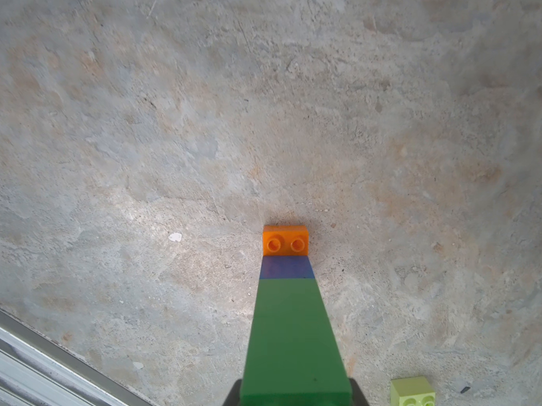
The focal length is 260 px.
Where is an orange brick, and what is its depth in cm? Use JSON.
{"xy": [285, 240], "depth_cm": 18.4}
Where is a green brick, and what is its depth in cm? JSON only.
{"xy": [413, 395], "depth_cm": 22.5}
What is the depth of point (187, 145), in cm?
18.0
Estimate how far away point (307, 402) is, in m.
0.072
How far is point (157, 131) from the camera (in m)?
0.177
